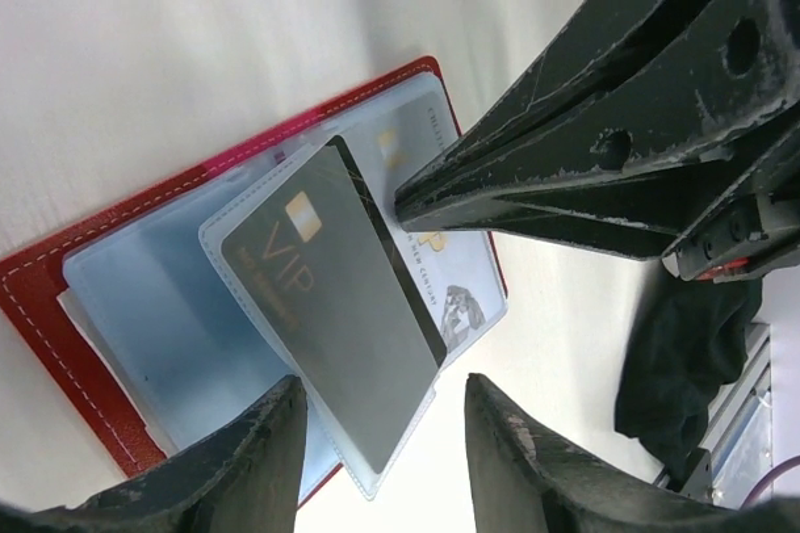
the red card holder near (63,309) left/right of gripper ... left
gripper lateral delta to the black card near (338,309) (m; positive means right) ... -0.013
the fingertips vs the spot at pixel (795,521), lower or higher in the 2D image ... higher
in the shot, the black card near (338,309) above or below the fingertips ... above
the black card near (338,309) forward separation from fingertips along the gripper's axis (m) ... 0.027
